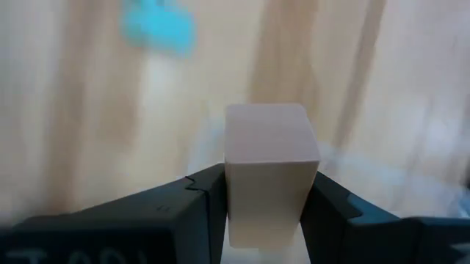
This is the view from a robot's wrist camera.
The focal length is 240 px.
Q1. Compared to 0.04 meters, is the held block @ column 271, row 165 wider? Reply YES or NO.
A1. NO.

